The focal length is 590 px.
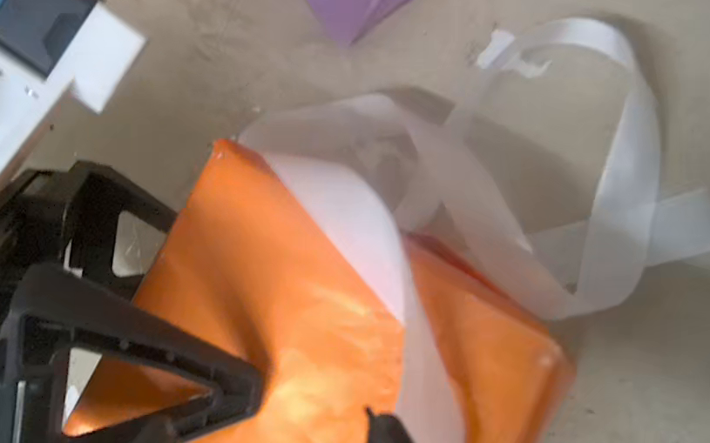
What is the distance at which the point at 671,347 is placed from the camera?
0.237 metres

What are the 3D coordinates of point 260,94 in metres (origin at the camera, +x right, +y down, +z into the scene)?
(-0.053, -0.066, 0.314)

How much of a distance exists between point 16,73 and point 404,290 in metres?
0.139

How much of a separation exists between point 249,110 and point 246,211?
0.120m

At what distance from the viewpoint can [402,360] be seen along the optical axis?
0.595 ft

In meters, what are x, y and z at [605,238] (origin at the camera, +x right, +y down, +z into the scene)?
(0.095, 0.003, 0.250)

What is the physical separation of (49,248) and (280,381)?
0.098 meters

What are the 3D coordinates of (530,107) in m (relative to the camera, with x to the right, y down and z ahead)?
(0.075, -0.049, 0.268)

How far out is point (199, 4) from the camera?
0.343m

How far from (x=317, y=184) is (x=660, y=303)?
133 mm

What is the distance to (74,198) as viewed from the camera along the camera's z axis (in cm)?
22.6

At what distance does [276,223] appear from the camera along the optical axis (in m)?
0.203

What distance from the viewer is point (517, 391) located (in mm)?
175

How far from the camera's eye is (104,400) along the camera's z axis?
0.204 meters

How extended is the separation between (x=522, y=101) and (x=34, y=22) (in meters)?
0.203

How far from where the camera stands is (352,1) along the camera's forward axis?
27.0 cm

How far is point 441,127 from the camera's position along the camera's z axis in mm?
278

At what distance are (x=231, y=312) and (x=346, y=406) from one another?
4.7 centimetres
